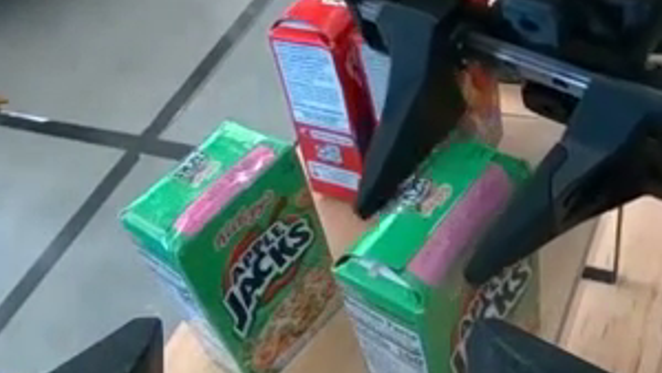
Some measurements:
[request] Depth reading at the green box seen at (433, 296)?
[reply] Roughly 245 mm from the viewpoint.
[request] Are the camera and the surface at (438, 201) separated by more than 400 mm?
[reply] no
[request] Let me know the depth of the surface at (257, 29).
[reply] Roughly 2655 mm.
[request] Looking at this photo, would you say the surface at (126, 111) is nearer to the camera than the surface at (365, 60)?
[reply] no
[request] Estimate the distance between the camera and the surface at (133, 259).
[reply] It's about 1951 mm away.
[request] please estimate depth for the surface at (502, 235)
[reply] The camera is 240 mm from the surface at (502, 235).
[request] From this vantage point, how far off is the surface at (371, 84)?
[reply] 372 mm or so.
